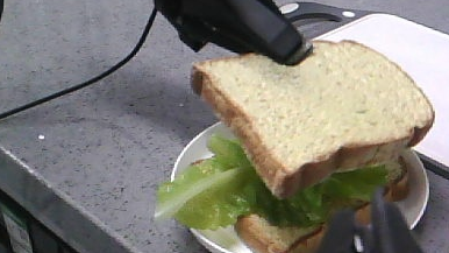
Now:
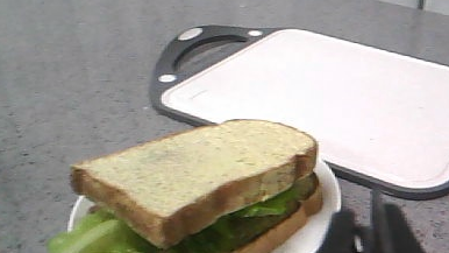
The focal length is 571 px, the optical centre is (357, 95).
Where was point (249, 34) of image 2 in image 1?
[343, 14]
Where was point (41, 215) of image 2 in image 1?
[142, 163]
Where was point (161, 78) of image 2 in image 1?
hidden
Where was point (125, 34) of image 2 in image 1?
hidden
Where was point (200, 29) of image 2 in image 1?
[297, 5]
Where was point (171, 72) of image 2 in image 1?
hidden
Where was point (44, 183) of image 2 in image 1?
[147, 134]
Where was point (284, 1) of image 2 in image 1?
out of view
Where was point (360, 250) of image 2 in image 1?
on the gripper
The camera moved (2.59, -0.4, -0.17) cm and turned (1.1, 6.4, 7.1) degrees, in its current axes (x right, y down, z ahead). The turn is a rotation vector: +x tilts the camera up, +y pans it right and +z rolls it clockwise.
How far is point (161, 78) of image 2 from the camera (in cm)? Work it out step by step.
Match in image 1: hidden, so can't triangulate
Depth by eye ≈ 60.1 cm
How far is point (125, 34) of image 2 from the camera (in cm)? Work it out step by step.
Match in image 1: hidden, so can't triangulate
Depth by eye ≈ 71.4 cm
